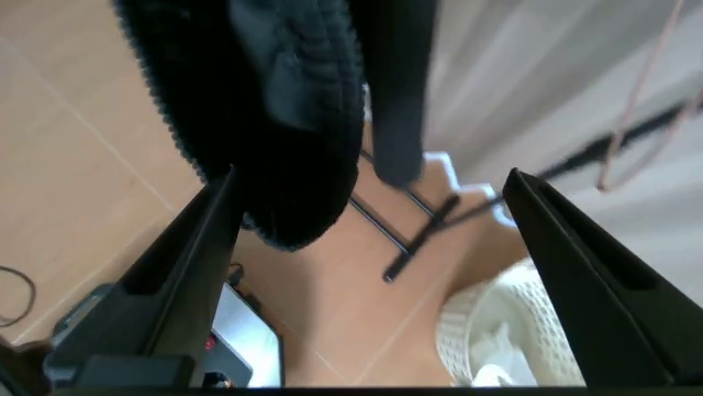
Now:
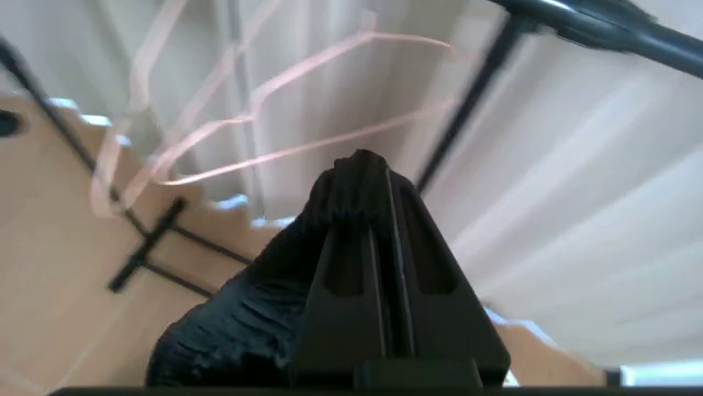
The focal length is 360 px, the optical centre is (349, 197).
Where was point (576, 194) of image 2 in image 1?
out of view
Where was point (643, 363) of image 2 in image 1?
out of view
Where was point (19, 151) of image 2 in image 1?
out of view
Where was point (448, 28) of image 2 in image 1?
out of view
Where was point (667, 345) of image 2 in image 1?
out of view
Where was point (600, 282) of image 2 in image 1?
out of view
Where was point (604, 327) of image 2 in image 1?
out of view
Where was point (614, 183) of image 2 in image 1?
out of view
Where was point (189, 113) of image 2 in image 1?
out of view
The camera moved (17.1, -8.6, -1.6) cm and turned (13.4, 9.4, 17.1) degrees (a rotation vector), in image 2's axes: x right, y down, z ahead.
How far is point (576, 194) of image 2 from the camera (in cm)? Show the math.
Same point in image 1: out of view, so can't triangulate
Depth ≈ 72.0 cm
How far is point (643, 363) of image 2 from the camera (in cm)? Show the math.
Same point in image 1: out of view, so can't triangulate
Depth ≈ 116.9 cm
